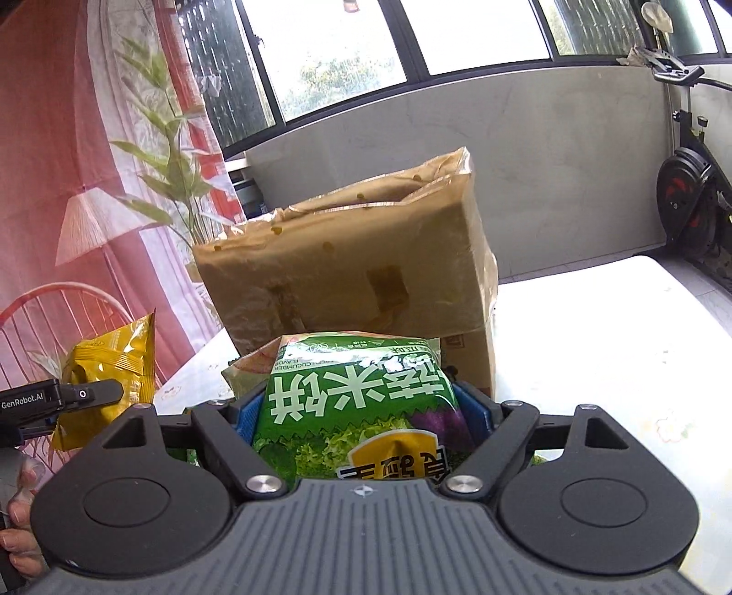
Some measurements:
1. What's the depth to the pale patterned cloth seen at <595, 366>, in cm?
30.7
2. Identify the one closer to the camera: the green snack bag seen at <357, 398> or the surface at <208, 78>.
green snack bag seen at <357, 398>
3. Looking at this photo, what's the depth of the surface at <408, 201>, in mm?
239
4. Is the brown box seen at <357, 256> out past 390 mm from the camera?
no
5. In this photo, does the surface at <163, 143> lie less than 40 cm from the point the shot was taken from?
no
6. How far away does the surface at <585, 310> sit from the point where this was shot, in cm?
39.9
